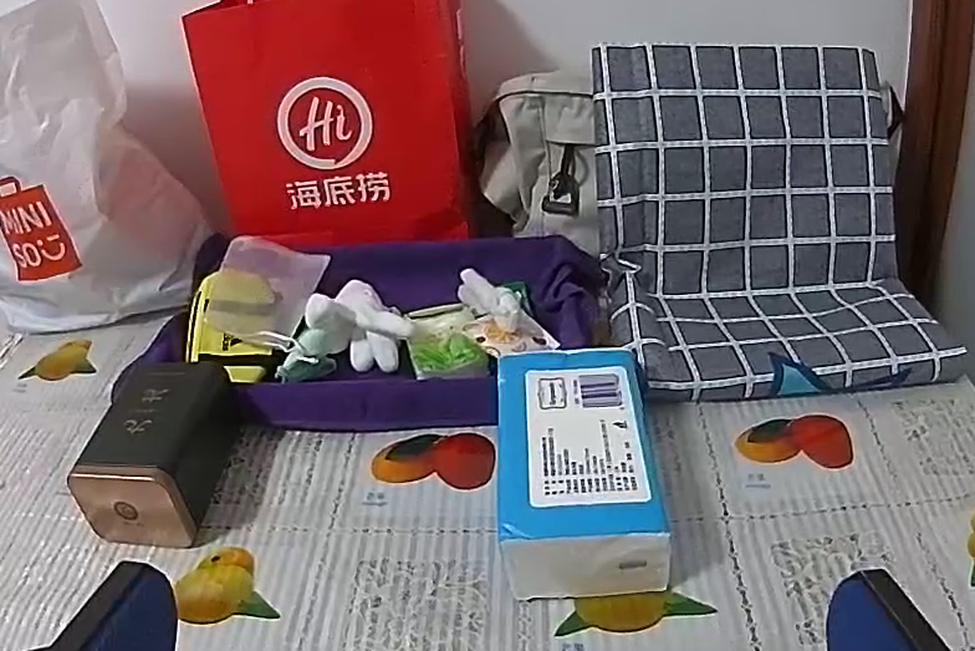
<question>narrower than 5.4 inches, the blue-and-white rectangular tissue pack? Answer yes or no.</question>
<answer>yes</answer>
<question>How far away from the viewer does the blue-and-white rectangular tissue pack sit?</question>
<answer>15.3 inches</answer>
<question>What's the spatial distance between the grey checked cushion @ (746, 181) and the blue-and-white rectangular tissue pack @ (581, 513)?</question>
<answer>13.8 inches</answer>
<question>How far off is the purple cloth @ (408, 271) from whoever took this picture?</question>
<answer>27.2 inches</answer>
